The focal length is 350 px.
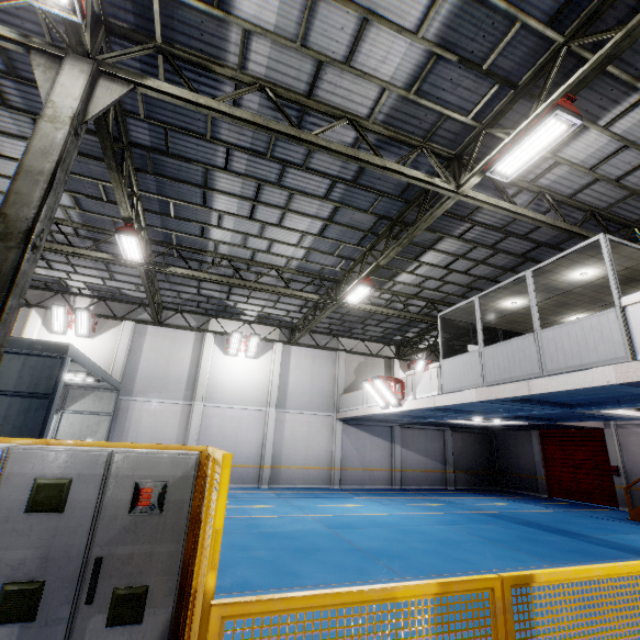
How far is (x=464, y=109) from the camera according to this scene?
7.39 metres

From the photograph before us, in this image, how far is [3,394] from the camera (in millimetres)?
8794

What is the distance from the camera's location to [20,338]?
30.2 ft

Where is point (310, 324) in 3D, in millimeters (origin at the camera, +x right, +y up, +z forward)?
(-483, -234, 18276)

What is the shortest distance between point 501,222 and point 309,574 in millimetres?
10736

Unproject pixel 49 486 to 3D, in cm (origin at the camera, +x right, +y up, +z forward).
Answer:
(-207, -129, 277)

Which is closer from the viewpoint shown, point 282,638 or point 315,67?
point 282,638

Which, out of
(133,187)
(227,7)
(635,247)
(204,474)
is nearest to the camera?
(204,474)

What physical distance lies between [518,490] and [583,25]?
24206mm

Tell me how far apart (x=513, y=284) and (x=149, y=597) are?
10904 mm

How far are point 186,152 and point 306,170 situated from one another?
3085mm

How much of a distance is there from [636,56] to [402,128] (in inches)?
167

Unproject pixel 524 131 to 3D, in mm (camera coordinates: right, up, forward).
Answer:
(3810, 3513, 6441)

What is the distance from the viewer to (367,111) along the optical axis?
762cm

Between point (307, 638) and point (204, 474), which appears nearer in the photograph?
point (204, 474)

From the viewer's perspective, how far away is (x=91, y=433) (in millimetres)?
15520

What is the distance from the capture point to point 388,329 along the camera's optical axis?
69.9ft

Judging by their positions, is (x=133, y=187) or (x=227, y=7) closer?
(x=227, y=7)

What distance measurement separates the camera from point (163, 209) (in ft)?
37.5

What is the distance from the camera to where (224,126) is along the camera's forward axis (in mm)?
8274

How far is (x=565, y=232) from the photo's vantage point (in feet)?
30.2

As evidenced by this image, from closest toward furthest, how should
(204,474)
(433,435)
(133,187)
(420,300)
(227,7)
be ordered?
1. (204,474)
2. (227,7)
3. (133,187)
4. (420,300)
5. (433,435)

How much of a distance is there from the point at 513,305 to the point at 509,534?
23.7 feet
